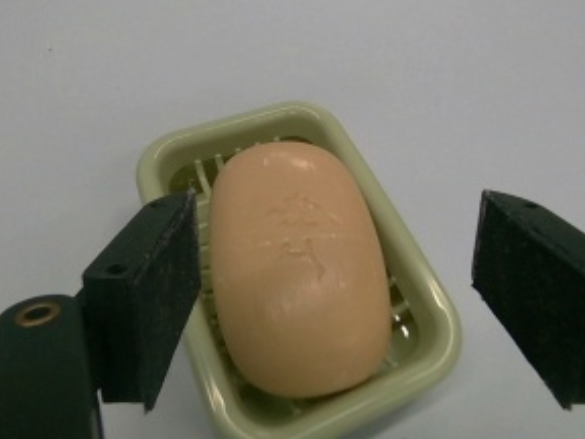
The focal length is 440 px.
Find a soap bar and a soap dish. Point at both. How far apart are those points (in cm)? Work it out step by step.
Soap bar: at (301, 285), depth ≈ 12.8 cm
Soap dish: at (183, 159), depth ≈ 17.8 cm
Offset across the image ≈ 6.2 cm
Depth offset = 17.8 - 12.8 = 5.0 cm
Distance = √(offset across the image² + depth offset²) = √(6.2² + 5.0²) = 8.0 cm
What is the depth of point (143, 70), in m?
0.240
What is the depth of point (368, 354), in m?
0.129
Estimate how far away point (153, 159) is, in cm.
16.9
